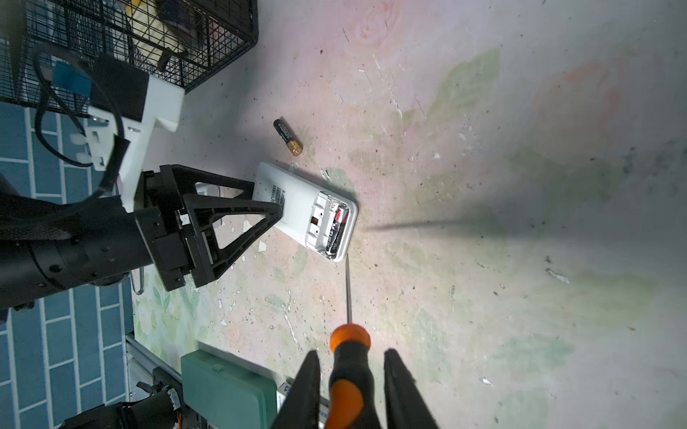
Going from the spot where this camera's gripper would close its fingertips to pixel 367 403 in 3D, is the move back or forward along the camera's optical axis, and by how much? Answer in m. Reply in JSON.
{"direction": "back", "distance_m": 0.026}

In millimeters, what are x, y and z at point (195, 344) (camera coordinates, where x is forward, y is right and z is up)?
(399, -254, -184)

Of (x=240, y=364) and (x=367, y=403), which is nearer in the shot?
(x=367, y=403)

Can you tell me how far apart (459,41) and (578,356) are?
0.192 m

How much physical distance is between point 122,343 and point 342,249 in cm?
74.2

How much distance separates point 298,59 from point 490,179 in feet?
0.681

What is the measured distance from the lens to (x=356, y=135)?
0.679 ft

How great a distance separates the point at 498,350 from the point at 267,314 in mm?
236

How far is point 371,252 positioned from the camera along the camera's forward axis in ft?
0.672

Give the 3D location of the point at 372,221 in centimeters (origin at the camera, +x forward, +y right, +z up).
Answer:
(20.3, 2.0, 0.2)

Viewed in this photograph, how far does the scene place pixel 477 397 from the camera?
0.165 meters

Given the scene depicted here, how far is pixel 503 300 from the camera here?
0.154 metres

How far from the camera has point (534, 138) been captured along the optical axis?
141 millimetres

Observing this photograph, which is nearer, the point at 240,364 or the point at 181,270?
the point at 181,270

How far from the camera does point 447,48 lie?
0.539 feet

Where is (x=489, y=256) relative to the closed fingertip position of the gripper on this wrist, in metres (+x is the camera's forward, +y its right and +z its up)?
(0.062, 0.091, 0.032)

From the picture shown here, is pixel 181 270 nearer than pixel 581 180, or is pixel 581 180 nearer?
pixel 581 180

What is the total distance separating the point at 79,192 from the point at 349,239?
0.707 meters

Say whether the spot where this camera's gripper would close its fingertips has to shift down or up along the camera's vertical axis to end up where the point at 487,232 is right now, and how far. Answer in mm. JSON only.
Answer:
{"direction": "up", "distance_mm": 46}

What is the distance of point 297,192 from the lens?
0.227m

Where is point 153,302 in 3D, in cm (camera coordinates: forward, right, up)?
(49.8, -40.3, -14.9)

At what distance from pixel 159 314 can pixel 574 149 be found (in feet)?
2.118

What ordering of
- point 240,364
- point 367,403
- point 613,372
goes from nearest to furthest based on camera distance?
point 367,403, point 613,372, point 240,364

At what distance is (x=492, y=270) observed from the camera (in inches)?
6.15

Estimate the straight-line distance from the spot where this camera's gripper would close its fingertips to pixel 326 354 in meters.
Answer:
0.162

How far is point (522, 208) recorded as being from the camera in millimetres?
146

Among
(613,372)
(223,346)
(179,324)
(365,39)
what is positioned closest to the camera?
(613,372)
